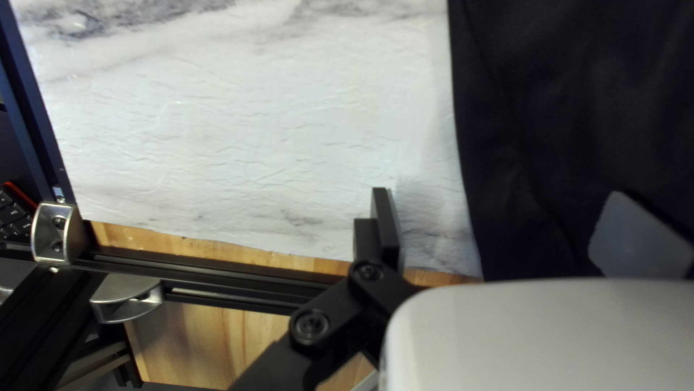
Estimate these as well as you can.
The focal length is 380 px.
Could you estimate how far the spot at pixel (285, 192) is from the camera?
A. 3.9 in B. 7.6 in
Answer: B. 7.6 in
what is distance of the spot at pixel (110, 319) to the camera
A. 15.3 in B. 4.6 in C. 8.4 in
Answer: C. 8.4 in
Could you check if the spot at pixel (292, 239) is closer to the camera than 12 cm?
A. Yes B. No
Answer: B. No
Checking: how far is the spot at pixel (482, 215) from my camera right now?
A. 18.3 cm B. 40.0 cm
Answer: A. 18.3 cm
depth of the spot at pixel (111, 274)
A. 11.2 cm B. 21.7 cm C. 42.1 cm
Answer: B. 21.7 cm
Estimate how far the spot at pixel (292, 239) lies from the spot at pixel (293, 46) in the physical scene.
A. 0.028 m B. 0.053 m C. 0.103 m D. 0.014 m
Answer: C. 0.103 m
